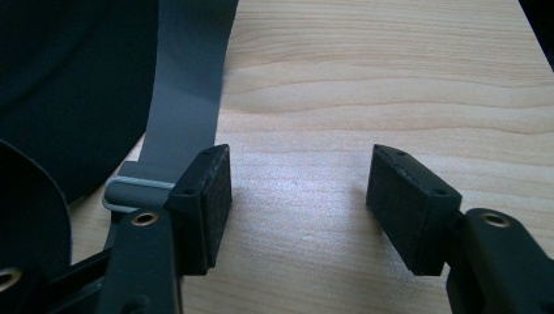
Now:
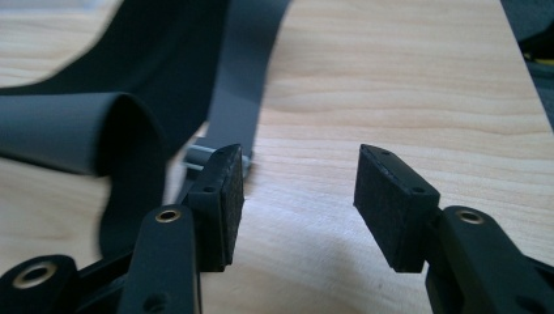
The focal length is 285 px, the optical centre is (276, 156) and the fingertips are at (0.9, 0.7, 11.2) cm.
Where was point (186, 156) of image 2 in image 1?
[105, 194]
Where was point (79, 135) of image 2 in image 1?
out of view
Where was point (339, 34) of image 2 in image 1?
[315, 4]
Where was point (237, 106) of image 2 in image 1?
[187, 108]
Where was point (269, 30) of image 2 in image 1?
[228, 3]
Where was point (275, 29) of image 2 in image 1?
[234, 2]
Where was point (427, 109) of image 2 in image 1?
[432, 103]
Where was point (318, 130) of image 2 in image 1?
[297, 137]
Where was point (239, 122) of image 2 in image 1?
[191, 131]
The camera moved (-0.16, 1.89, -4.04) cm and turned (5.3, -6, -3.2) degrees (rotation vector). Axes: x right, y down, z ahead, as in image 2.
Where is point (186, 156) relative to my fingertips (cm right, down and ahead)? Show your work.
Same point in image 1: (105, 194)
Lens distortion: small
With the camera's turn undone = (105, 194) rotated by (-5.3, 6, 3.2) degrees = (139, 210)
Parallax in y = 210 - 156 = 54 px
Pixels from centre = 210 - 156 = 54 px
Depth = (focal length * move down - pixels from centre * move ahead) / parallax = (285 * 1.89 - 54 * (-4.04)) / 54 = (538.65 - (-218.16)) / 54 = 756.81 / 54 = 14.0 cm
Right of the camera = (x - centre x) * depth / focal length = (186 - 276) * 14.0 / 285 = -4.4 cm
Down from the camera = (y - centre y) * depth / focal length = (156 - 156) * 14.0 / 285 = 0.0 cm
Offset = (right, down, depth) - fingertips = (-4.4, 0.0, 14.0) - (0.9, 0.7, 11.2) = (-5.3, -0.7, 2.8) cm
Between the fingers? no
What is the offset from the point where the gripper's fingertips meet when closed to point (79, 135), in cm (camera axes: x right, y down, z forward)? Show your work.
Same point in image 1: out of view, so can't triangulate
Depth by eye ≈ 10.4 cm
Right of the camera = (x - centre x) * depth / focal length = (79 - 276) * 10.4 / 285 = -7.2 cm
Down from the camera = (y - centre y) * depth / focal length = (135 - 156) * 10.4 / 285 = -0.8 cm
Offset = (right, down, depth) - fingertips = (-7.2, -0.8, 10.4) - (0.9, 0.7, 11.2) = (-8.1, -1.5, -0.8) cm
Between the fingers? no
